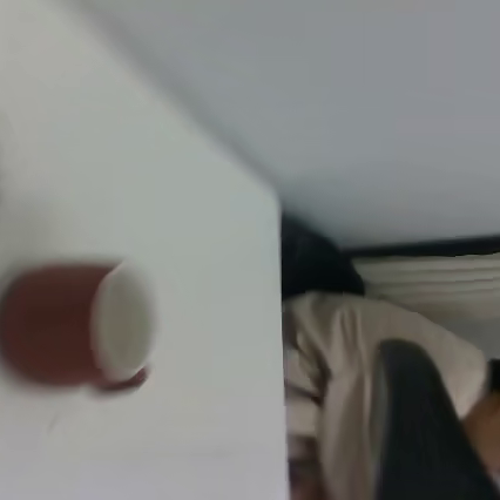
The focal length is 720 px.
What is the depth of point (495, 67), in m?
0.73
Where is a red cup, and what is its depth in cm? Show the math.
Position in the image: (74, 326)
Edges: (75, 264), (75, 385)
Size in pixels = 385 − 264 = 121 px
Real size ≈ 8.3 cm
Distance from the camera = focal length × real size ÷ size in pixels = 720 × 8.3 ÷ 121 = 49.4 cm
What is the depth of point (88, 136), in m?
0.61
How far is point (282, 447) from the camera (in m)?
0.97
